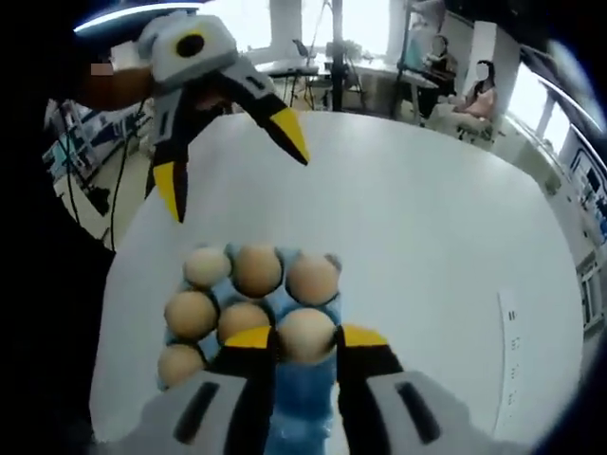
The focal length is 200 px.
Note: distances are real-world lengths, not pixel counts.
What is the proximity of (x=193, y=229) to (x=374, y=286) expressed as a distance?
22.6 centimetres

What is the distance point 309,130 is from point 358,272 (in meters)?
0.314

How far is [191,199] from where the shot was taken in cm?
26.4

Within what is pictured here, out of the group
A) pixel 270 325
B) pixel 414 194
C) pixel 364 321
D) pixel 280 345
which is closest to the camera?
pixel 280 345

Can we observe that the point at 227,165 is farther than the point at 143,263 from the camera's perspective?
Yes

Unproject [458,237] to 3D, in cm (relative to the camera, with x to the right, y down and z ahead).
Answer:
(21.0, 0.6, 21.6)

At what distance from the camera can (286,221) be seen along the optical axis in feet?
0.766

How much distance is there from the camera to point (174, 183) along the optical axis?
4.76 inches

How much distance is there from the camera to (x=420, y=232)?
222mm

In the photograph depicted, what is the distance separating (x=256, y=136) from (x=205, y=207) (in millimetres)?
204

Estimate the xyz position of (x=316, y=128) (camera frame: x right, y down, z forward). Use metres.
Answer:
(0.022, -0.221, 0.380)

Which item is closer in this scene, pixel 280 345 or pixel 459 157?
pixel 280 345

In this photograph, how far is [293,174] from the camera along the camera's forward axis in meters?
0.285

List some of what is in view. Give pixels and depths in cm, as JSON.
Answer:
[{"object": "egg", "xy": [305, 334], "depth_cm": 10.0}]

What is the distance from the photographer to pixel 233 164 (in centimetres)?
31.0

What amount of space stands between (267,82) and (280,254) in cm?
15.1

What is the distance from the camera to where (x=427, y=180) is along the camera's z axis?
28.3 centimetres

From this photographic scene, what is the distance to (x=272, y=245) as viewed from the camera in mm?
214
